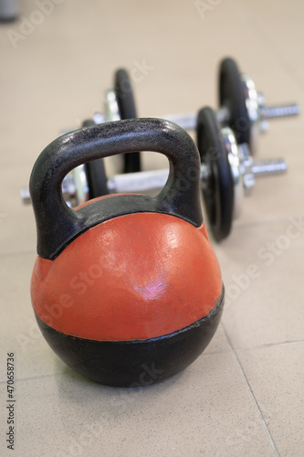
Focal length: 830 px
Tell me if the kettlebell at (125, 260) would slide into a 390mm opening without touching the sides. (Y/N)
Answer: Y
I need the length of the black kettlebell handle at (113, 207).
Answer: 171mm
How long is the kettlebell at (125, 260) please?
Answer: 264mm
